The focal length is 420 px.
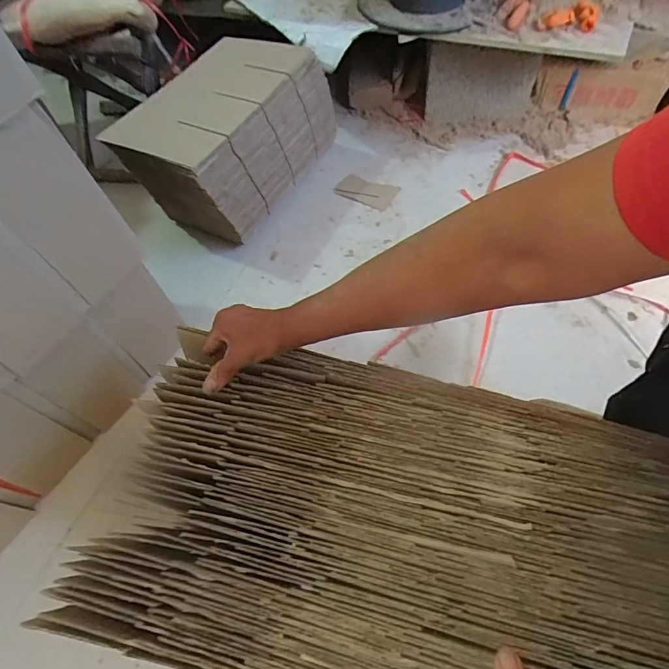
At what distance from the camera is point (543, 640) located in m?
0.323

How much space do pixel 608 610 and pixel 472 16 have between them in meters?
0.918

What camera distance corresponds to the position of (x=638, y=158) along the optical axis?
196 millimetres

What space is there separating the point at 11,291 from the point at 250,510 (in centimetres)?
34.1

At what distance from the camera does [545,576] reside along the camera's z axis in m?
0.344

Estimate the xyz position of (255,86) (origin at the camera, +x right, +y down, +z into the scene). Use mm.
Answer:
(-132, -414, 703)

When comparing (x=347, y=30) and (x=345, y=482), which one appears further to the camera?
(x=347, y=30)

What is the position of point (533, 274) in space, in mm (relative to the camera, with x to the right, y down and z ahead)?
(129, -39, 273)

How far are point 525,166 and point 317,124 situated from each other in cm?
45.2

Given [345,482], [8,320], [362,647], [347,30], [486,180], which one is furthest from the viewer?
[486,180]

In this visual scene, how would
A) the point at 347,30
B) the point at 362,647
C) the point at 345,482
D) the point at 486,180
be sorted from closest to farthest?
the point at 362,647
the point at 345,482
the point at 347,30
the point at 486,180

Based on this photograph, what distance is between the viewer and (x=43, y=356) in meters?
0.500

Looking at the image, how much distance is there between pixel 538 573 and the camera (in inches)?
13.60

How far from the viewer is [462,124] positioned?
0.978 metres

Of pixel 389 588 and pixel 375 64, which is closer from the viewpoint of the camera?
pixel 389 588

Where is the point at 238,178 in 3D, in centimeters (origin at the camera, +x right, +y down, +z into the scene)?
(-15.7, -25.7, 69.3)

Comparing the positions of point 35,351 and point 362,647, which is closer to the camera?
point 362,647

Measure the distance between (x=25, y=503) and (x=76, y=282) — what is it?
0.320m

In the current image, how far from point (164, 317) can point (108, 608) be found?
40.0 centimetres

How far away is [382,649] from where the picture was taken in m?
0.327

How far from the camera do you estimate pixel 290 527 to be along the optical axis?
1.240 feet

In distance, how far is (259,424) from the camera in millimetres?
428

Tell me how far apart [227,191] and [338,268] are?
9.28 inches
